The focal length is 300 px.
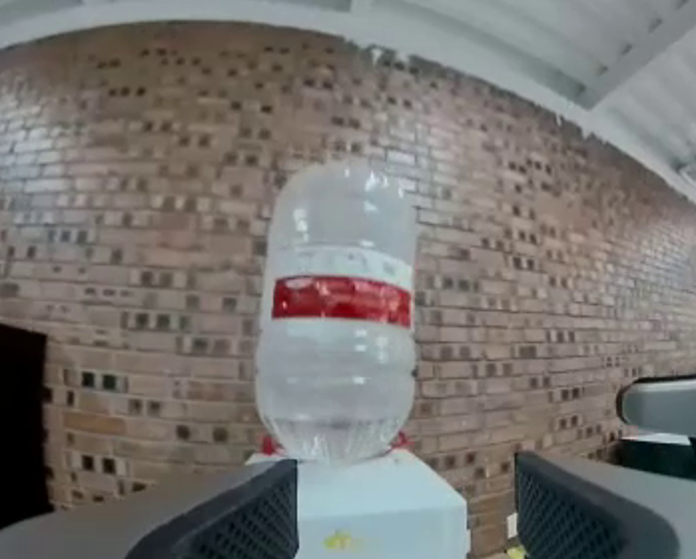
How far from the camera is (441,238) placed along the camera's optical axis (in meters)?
1.047

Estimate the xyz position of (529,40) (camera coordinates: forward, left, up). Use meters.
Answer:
(1.429, -1.050, 1.558)

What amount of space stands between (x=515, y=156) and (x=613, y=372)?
1.157m

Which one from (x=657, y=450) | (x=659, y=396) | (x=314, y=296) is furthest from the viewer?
(x=657, y=450)

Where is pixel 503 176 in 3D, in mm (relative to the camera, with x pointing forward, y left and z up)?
(1191, -669, 473)

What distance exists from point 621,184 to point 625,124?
988mm

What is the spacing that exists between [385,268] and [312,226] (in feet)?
0.381

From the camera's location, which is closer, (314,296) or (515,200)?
(314,296)

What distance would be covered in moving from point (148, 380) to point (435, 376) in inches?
34.01

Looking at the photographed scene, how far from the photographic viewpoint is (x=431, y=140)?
3.819 feet

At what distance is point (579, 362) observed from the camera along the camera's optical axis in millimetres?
1016

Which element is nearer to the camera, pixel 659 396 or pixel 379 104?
pixel 659 396

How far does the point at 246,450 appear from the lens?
0.769 metres

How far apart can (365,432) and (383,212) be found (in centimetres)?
30.8

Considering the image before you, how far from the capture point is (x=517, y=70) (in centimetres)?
150.4

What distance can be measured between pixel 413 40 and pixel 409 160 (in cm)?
82.2

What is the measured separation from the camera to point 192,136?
3.260 ft

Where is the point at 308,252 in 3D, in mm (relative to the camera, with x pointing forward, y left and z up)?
(406, 53, 36)

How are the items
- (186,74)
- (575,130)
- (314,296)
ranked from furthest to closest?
(575,130), (186,74), (314,296)

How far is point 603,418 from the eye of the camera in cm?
96.4

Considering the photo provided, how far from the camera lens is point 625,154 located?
1549 millimetres

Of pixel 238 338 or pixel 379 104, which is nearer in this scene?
pixel 238 338

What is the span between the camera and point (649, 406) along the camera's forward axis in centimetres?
9.1
